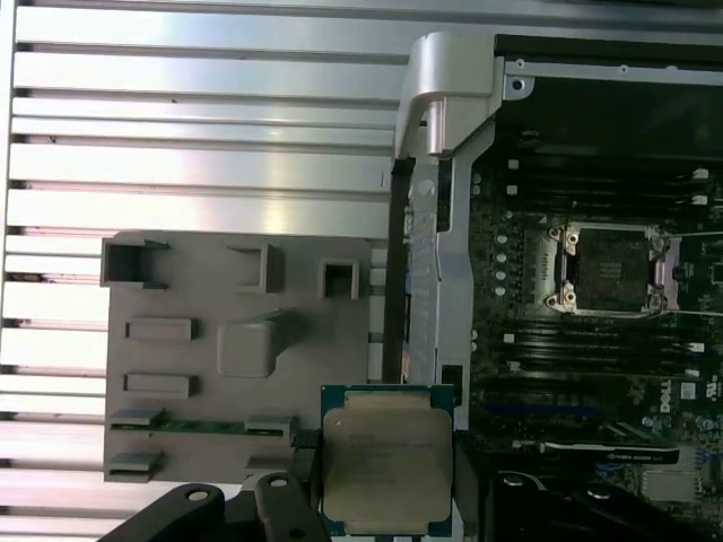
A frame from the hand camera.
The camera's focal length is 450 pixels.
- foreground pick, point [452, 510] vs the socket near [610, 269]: point [452, 510]
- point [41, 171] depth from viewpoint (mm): 380
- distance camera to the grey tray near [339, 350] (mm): 373
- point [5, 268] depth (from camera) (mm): 379
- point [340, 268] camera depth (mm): 344
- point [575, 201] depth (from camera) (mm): 362
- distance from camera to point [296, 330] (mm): 372
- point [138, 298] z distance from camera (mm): 372
